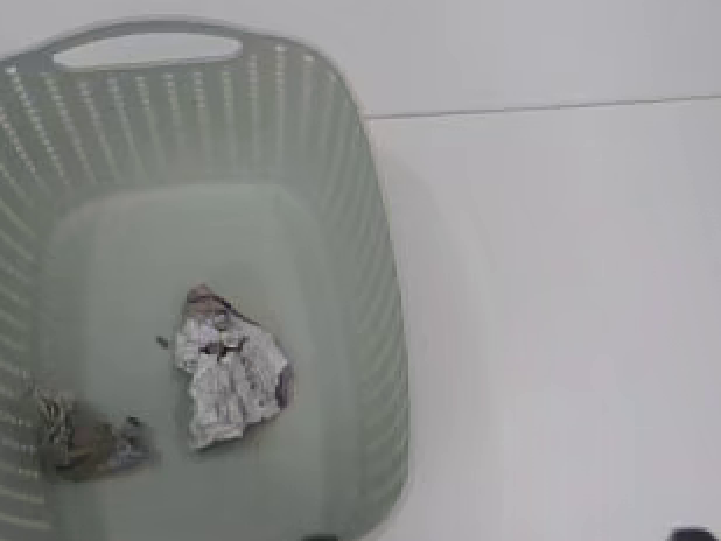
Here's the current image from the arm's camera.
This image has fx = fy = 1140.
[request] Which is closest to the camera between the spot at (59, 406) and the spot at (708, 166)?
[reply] The spot at (59, 406)
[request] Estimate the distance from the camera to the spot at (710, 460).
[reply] 492 millimetres
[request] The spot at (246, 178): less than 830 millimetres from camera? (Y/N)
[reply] Y
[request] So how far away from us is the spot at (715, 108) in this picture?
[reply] 560 millimetres
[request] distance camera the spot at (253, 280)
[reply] 517 millimetres
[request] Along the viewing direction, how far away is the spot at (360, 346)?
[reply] 487 millimetres
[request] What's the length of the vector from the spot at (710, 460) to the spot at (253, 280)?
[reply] 218 millimetres
